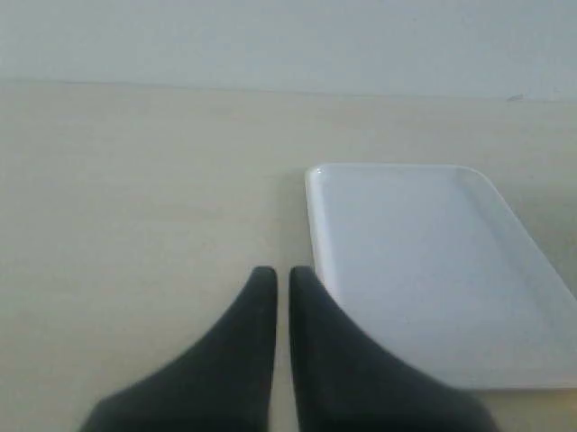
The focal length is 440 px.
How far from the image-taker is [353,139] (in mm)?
561

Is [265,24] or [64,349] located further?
[265,24]

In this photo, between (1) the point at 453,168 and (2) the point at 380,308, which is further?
(1) the point at 453,168

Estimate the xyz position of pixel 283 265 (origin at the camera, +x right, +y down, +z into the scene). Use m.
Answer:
(-0.003, 0.059, 0.376)

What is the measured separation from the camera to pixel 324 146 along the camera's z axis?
54.3 cm

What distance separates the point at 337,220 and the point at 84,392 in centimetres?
25.1

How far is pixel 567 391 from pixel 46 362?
1.125ft

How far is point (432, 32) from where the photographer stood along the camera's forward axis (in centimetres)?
61.2

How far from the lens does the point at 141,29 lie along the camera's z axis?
603 millimetres

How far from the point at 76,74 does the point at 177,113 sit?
17.3 cm

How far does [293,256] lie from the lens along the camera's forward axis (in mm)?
385

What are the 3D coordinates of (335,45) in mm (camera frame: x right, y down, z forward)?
(68, -211, 622)

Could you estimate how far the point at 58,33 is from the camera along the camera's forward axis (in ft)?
1.980

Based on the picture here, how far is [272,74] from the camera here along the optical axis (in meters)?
0.648

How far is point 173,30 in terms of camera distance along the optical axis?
0.604 m

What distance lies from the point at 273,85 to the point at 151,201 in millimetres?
300

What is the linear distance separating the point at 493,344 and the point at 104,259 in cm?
31.0

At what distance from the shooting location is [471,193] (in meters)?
0.473

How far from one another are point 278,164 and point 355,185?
9.3cm

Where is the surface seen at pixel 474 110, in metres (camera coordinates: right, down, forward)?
(0.270, -0.123, 0.642)

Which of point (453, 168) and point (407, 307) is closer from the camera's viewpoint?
point (407, 307)
